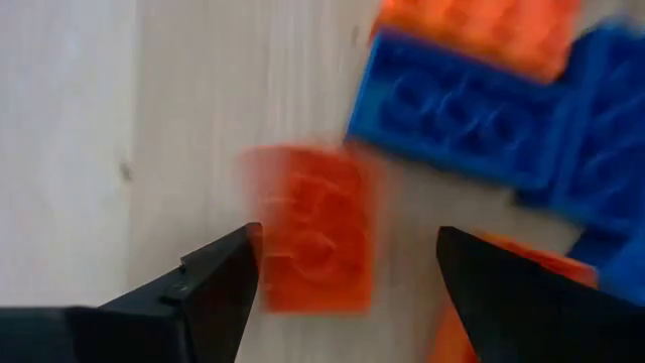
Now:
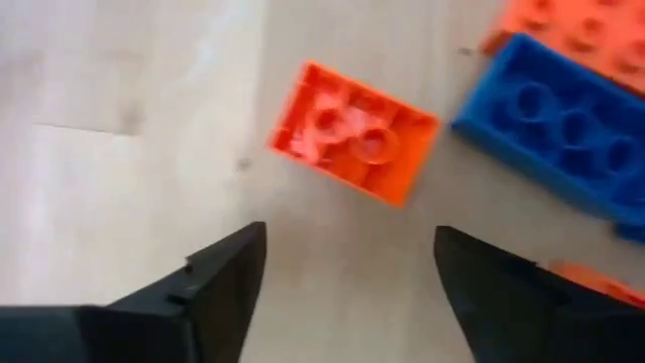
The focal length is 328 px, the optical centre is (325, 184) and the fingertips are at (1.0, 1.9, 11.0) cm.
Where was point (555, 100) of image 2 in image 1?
[435, 89]
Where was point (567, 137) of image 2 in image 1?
[458, 121]
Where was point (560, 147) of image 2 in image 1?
[451, 132]
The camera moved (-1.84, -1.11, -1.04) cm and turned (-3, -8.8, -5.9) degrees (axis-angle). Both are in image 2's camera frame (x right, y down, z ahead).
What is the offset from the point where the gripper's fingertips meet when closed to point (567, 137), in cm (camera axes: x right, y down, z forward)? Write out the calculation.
Same point in image 1: (458, 121)
Lens distortion: small
Corrected for the turn = (458, 121) rotated by (3, 8.8, 5.9) degrees = (530, 115)
Parallax in x = 530 - 567 = -37 px
Pixels from centre = 530 - 325 = 205 px
Depth = (focal length * move right - pixels from centre * move ahead) / parallax = (328 * (-1.84) - 205 * (-1.04)) / (-37) = (-603.52 - (-213.2)) / (-37) = -390.32 / (-37) = 10.5 cm
Right of the camera ≈ 7.9 cm
Down from the camera ≈ -1.5 cm
Offset = (right, down, depth) - fingertips = (7.9, -1.5, 10.5) - (1.0, 1.9, 11.0) = (6.9, -3.4, -0.5) cm
Between the fingers? no
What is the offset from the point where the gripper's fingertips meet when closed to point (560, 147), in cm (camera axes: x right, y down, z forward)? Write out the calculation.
Same point in image 1: (451, 132)
Lens distortion: small
Corrected for the turn = (451, 132) rotated by (3, 8.8, 5.9) degrees = (521, 127)
Parallax in x = 521 - 560 = -39 px
Pixels from centre = 521 - 325 = 196 px
Depth = (focal length * move right - pixels from centre * move ahead) / parallax = (328 * (-1.84) - 196 * (-1.04)) / (-39) = (-603.52 - (-203.84)) / (-39) = -399.68 / (-39) = 10.2 cm
Right of the camera = (x - centre x) * depth / focal length = (560 - 325) * 10.2 / 328 = 7.3 cm
Down from the camera = (y - centre y) * depth / focal length = (147 - 184) * 10.2 / 328 = -1.2 cm
Offset = (right, down, depth) - fingertips = (7.3, -1.2, 10.2) - (1.0, 1.9, 11.0) = (6.3, -3.1, -0.8) cm
Between the fingers? no
